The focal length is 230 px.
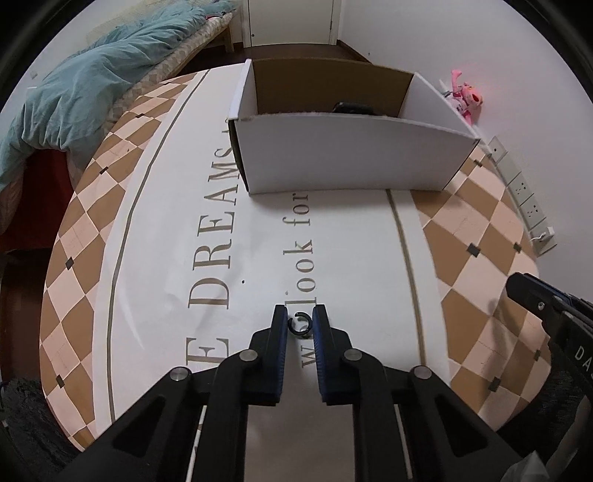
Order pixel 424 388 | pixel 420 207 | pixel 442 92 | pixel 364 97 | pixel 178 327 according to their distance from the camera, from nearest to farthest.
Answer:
pixel 424 388, pixel 178 327, pixel 420 207, pixel 364 97, pixel 442 92

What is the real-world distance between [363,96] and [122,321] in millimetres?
309

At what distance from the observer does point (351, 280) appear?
0.478 feet

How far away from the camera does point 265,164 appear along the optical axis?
0.472 feet

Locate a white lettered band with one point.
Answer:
(230, 260)

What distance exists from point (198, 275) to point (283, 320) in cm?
7.2

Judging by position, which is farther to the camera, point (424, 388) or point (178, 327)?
point (178, 327)

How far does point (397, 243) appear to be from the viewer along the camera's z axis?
0.158 m

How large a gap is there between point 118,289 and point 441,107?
1.040 ft

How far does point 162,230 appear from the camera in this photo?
157 millimetres

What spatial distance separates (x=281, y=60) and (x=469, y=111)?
2.795 ft

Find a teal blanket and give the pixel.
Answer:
[93,74]

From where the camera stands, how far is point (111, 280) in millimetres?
138

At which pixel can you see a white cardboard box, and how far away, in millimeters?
(345, 159), 145 millimeters

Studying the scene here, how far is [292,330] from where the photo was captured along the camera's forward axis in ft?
0.422

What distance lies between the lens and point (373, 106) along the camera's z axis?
0.694 ft

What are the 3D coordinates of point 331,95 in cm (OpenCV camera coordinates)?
(3.6, -16.7, 20.0)

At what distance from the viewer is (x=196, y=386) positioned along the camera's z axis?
0.060 m

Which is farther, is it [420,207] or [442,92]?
[442,92]

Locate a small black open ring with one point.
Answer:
[299,324]

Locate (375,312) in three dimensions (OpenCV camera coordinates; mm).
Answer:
(50, 39, 137)
